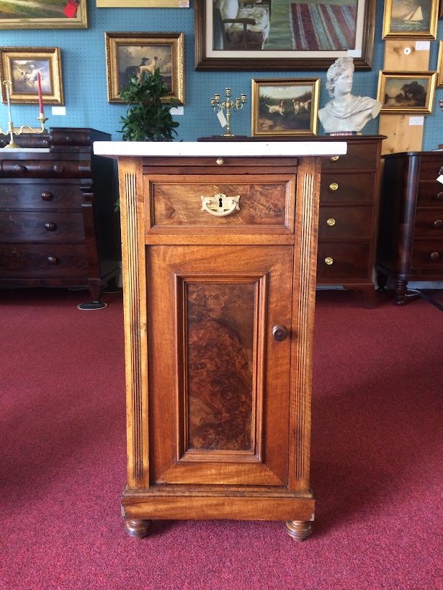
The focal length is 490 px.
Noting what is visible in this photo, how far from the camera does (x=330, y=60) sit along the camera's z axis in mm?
3779

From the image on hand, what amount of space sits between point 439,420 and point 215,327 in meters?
1.24

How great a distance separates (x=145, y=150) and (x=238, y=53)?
120 inches

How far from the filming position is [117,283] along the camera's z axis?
4.29 metres

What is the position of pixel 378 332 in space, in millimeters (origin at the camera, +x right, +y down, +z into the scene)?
(996, 235, 3102)

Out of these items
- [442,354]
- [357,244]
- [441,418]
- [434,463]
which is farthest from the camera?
[357,244]

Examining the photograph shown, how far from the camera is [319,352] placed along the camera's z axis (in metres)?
2.71

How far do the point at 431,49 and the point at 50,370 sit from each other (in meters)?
3.68

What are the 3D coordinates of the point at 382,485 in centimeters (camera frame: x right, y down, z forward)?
(52, 61, 158)

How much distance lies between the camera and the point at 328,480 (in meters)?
1.61

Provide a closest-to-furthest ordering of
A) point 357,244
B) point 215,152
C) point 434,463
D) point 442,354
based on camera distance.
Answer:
point 215,152 → point 434,463 → point 442,354 → point 357,244

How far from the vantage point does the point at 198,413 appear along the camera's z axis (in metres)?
1.32

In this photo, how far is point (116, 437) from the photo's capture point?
6.07 ft

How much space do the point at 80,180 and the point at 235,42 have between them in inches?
63.8

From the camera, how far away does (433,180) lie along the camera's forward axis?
347 cm

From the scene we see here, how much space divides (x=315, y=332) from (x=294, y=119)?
1.83 m

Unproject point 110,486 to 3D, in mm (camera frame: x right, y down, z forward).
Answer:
(-354, 613, 1561)

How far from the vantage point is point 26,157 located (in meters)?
3.40

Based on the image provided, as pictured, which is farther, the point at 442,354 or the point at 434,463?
the point at 442,354

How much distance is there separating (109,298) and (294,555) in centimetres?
290

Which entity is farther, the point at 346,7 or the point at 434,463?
the point at 346,7

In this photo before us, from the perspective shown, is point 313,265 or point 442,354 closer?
point 313,265

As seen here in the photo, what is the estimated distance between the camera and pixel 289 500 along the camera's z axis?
1.32 metres
